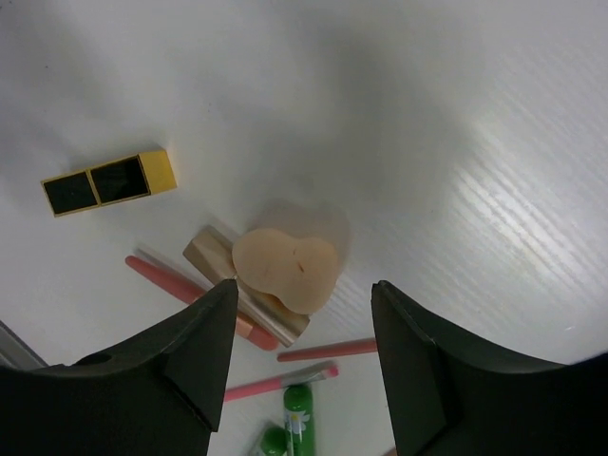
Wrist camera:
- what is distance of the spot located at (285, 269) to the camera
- Close to 176 mm.
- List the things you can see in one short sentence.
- There is a yellow and black block, a lumpy peach-coloured object, a brownish block, some thin red and pink sticks, and shiny green objects, with black gripper fingers in front.
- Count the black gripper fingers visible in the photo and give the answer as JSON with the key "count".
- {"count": 2}
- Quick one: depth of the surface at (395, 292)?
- 127 mm.
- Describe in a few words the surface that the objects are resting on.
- A plain, whitish-grey flat surface.
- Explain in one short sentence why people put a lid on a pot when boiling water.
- A lid traps heat and steam, so the water boils faster and uses less energy.
